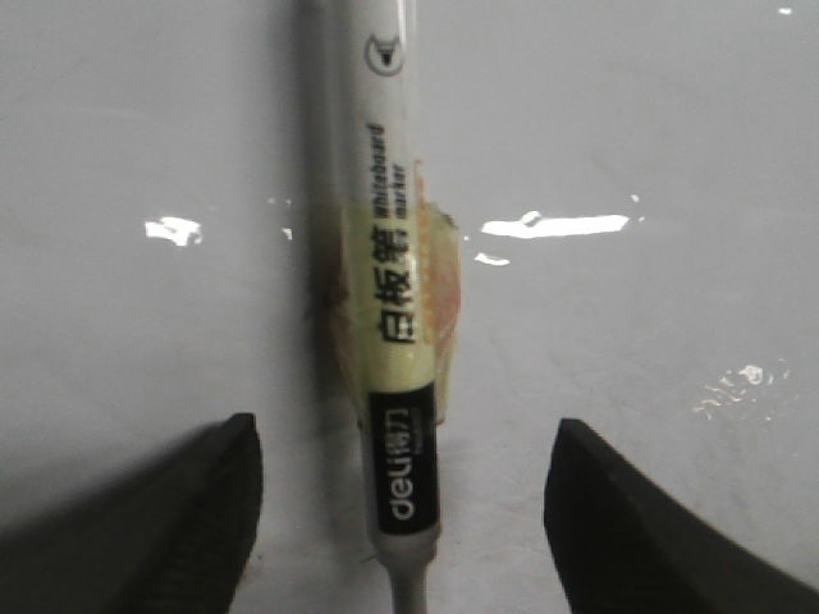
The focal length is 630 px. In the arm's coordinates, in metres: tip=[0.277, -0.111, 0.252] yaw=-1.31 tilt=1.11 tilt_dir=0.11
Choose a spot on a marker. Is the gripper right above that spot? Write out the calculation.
Marker: pixel (385, 207)
Going straight down, the gripper lands at: (400, 470)
Offset right in the image ≈ -0.016 m
Offset up in the image ≈ 0.030 m
Image right, in the arm's axes = (cos(yaw), sin(yaw)) = (cos(-1.31), sin(-1.31)) = (0.258, -0.966)
Image up, in the arm's axes = (-sin(yaw), cos(yaw)) = (0.966, 0.258)
Move = offset right × image right + offset up × image up = -0.016 × (0.258, -0.966) + 0.030 × (0.966, 0.258) = (0.025, 0.023) m
Goal = tip + move = (0.277, -0.111) + (0.025, 0.023) = (0.302, -0.088) m
Length of the move = √(0.025² + 0.023²) = 0.034 m
Lined up (within 0.02 m)? 0.034 ≥ 0.02, so no
